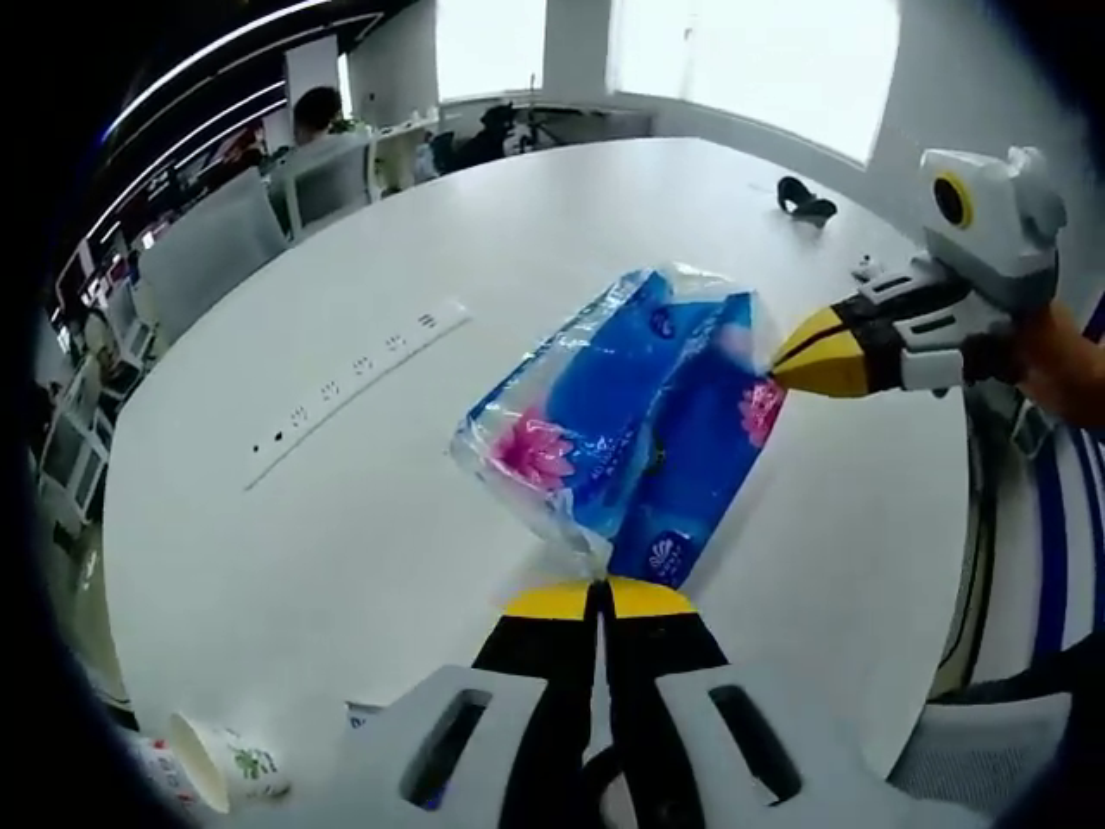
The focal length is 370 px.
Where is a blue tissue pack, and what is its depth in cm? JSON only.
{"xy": [622, 432], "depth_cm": 13.7}
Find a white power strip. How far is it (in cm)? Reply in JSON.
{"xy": [358, 384], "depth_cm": 29.7}
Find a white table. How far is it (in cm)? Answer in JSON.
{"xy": [346, 518], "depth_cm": 22.1}
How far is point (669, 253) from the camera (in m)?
0.452
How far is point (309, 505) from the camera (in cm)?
22.3
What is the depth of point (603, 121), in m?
1.532
